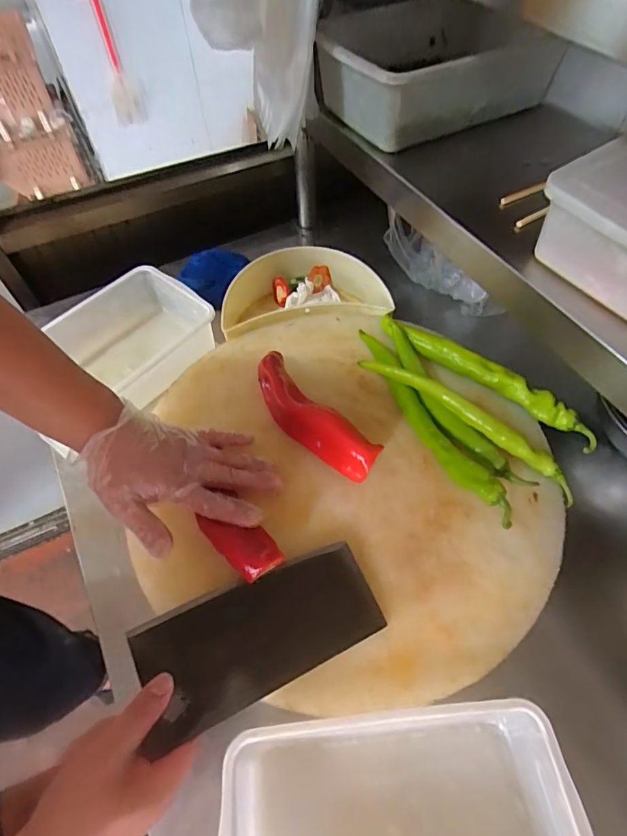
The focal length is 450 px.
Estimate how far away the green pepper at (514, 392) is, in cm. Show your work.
Endpoints: (402, 325), (596, 439)
Real span ≈ 27.5 cm
Span in the image = √((596 − 402)² + (439 − 325)²) = 225 px
Distance from the camera = focal length × real span ÷ span in the image = 450 × 27.5 ÷ 225 = 55.0 cm
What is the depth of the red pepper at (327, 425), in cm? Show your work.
Endpoints: (257, 368), (369, 471)
Real span ≈ 17.4 cm
Span in the image = √((369 − 257)² + (471 − 368)²) = 152 px
Distance from the camera = focal length × real span ÷ span in the image = 450 × 17.4 ÷ 152 = 51.5 cm
